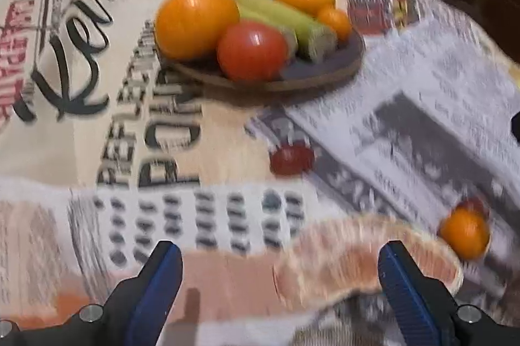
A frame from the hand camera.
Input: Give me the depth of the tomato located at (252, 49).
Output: 21.8 cm
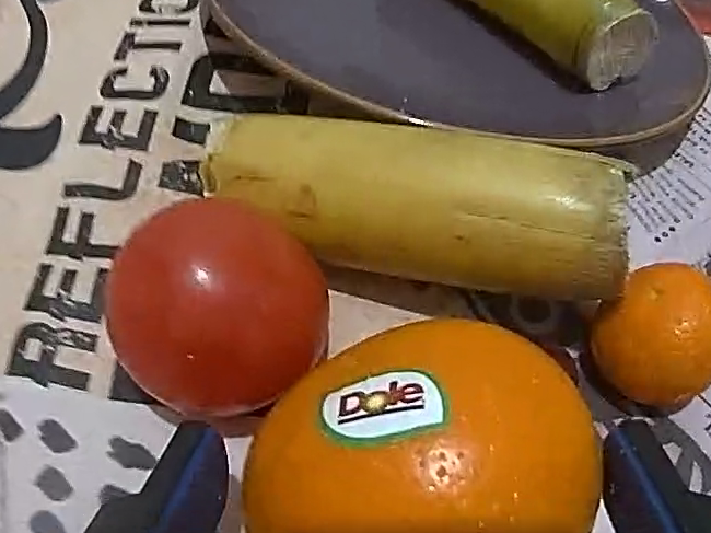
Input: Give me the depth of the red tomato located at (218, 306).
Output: 12.5 cm
